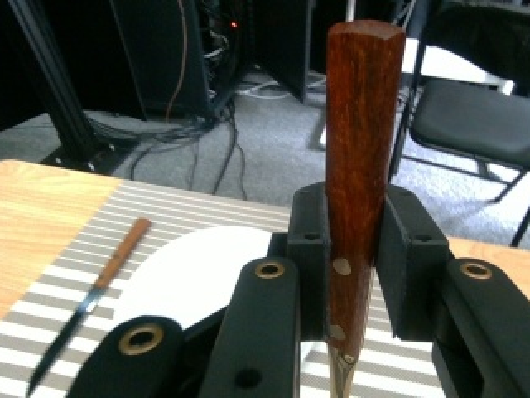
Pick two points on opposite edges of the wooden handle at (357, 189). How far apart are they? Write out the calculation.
True size ≈ 1.5 cm
Opposite edges: (324, 185), (385, 193)
Apparent size = √((385 − 324)² + (193 − 185)²) = 62 px
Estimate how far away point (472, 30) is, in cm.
79.8
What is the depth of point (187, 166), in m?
1.495
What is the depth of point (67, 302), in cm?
37.0
